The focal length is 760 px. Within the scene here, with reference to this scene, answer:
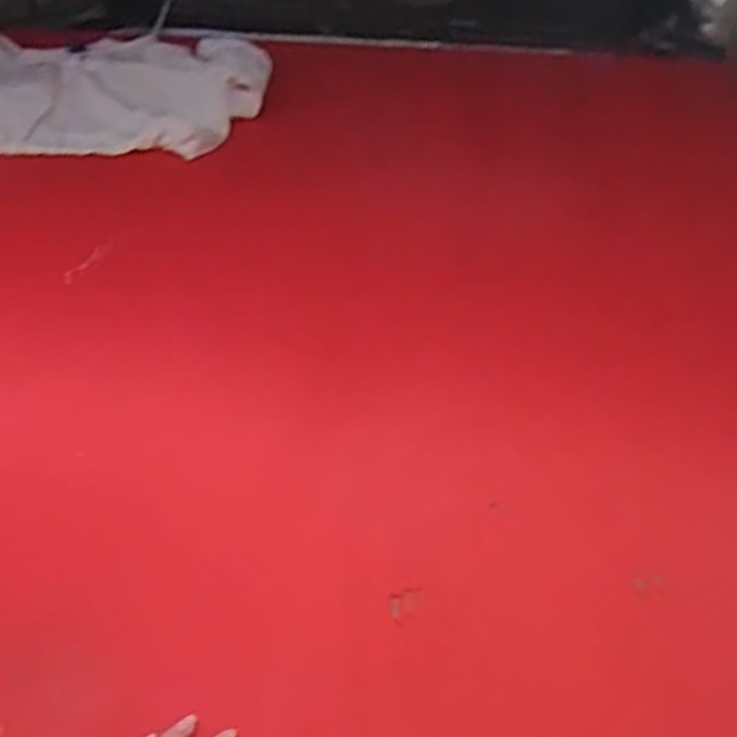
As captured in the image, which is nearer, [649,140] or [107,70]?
[649,140]

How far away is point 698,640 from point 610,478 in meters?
0.15

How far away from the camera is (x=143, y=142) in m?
0.99

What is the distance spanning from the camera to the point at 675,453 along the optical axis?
2.215 ft

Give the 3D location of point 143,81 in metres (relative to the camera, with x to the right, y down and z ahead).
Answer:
(-0.307, -0.384, 1.042)

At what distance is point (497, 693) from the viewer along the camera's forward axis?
533 millimetres

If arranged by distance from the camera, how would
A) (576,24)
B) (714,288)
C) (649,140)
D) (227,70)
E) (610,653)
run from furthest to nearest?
(576,24) → (227,70) → (649,140) → (714,288) → (610,653)

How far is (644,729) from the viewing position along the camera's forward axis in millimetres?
520

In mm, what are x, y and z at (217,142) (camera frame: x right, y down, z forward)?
(-205, -298, 1031)

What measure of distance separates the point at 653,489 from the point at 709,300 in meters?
0.26

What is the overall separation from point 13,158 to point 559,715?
0.91 metres

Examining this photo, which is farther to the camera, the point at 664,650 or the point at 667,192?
the point at 667,192

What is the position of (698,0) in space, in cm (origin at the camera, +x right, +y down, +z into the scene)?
(57.2, -63.8, 148.2)

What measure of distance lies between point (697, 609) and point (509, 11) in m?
1.28

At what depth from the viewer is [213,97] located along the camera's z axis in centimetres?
103.1

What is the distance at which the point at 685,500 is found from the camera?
645 millimetres

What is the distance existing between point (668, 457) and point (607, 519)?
88mm

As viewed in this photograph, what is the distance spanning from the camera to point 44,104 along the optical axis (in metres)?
1.01

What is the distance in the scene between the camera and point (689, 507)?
2.102 feet

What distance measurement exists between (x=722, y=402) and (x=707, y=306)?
0.430 ft

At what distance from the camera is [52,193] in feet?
3.22

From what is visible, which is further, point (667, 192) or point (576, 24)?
point (576, 24)

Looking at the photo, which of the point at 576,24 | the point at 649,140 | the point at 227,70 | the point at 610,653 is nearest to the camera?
the point at 610,653
